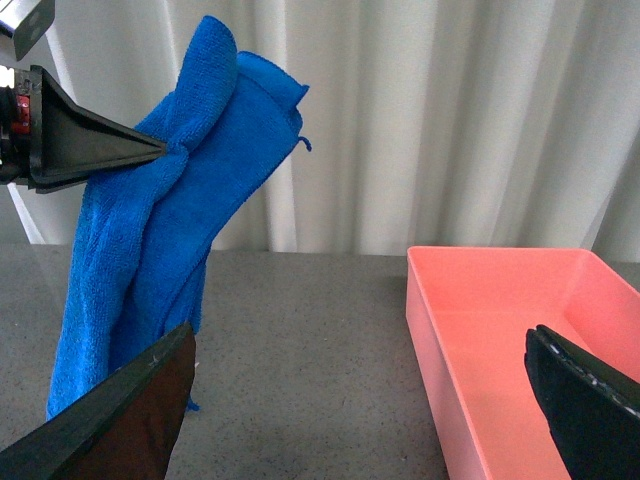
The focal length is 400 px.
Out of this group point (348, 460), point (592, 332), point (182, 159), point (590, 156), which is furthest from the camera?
point (590, 156)

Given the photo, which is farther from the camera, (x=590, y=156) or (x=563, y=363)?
(x=590, y=156)

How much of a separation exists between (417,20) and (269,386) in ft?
1.605

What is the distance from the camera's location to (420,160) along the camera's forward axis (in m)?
0.621

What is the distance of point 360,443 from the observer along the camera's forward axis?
0.385 m

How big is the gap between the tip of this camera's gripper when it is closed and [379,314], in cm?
46.5

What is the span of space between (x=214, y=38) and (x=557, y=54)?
51.6cm

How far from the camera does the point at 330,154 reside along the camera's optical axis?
2.086ft

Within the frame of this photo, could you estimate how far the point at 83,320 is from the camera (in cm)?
23.6

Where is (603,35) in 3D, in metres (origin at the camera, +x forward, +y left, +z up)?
(0.534, -0.383, 0.283)

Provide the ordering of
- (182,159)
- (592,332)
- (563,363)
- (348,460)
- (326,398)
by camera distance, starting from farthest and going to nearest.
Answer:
(592,332) > (326,398) > (348,460) > (182,159) > (563,363)

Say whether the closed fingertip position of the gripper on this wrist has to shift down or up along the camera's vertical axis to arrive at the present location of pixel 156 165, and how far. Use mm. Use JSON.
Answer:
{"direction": "up", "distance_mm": 71}

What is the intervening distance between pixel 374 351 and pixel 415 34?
41.4 cm

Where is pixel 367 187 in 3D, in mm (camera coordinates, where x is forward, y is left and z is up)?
(661, -78, 95)

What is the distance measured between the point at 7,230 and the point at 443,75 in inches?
31.47

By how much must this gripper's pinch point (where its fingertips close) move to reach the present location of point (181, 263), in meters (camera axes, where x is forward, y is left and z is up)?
(0.137, 0.091, 0.011)

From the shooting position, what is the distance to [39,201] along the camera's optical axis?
68.3 cm

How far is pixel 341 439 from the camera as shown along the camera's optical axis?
0.389 m

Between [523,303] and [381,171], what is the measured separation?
286mm

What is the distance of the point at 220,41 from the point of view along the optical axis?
9.19 inches

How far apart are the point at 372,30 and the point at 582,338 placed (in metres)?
0.496

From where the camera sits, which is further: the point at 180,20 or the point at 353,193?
the point at 353,193

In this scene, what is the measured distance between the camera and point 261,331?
524 mm

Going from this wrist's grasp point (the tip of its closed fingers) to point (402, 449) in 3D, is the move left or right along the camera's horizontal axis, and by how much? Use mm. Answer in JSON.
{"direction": "right", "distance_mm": 71}

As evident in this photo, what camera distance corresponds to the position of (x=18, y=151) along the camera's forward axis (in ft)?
0.710

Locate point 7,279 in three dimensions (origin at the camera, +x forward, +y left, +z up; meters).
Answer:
(0.627, 0.498, -0.055)

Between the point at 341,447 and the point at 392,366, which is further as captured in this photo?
the point at 392,366
